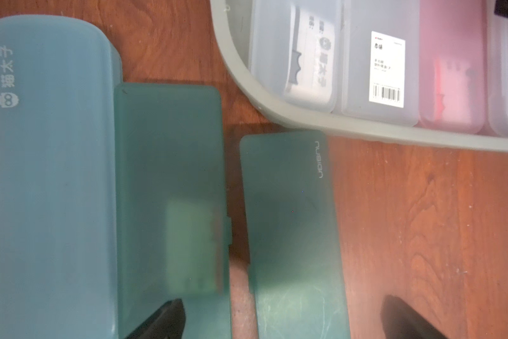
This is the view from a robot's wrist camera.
Looking down the gripper's axis, how far ahead of the tips is the barcode label @ (x=386, y=93)?
a. 15.7 inches
b. 8.8 inches
c. 4.9 inches
d. 2.8 inches
c. 4.9 inches
how far should the hand go to the side and up or down to be in front of the barcode label @ (x=386, y=93)
a. 3.2 inches to the right and 2.8 inches down
b. 3.2 inches to the left and 2.8 inches up
c. 3.2 inches to the right and 2.8 inches up
d. 3.2 inches to the left and 2.8 inches down
c. 3.2 inches to the right and 2.8 inches up
Compute the x-y correction (end-effector frame, no approach) needed to point the gripper at the light blue case @ (x=53, y=70).
a. 6.1 inches to the right and 3.4 inches up
b. 6.1 inches to the left and 3.4 inches down
c. 6.1 inches to the left and 3.4 inches up
d. 6.1 inches to the right and 3.4 inches down
c. 6.1 inches to the left and 3.4 inches up
Is the light blue case @ (x=53, y=70) still farther away than 6.8 inches along the line the tool tip is pointing?
a. No
b. Yes
a. No
